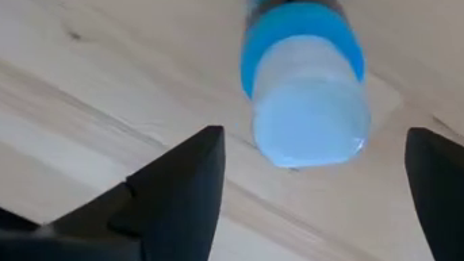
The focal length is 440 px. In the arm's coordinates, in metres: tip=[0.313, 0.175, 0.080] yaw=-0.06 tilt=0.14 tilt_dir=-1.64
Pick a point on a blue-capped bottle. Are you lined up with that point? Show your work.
Blue-capped bottle: at (303, 61)
Spot straight below the gripper: (321, 146)
Offset right in the picture ~ -0.005 m
Offset up in the picture ~ 0.024 m
Picture right, in the arm's axes = (cos(yaw), sin(yaw)) = (cos(-0.06), sin(-0.06)) = (0.998, -0.060)
Picture up, in the arm's axes = (-sin(yaw), cos(yaw)) = (0.060, 0.998)
Move = offset right * picture right + offset up * picture up = -0.005 * (0.998, -0.060) + 0.024 * (0.060, 0.998) = (-0.004, 0.024) m
Goal = tip + move = (0.313, 0.175) + (-0.004, 0.024) = (0.309, 0.199) m
Length of the move = sqrt((-0.004)**2 + 0.024**2) = 0.024 m
Lined up (within 0.02 m)? 0.024 >= 0.02, so no
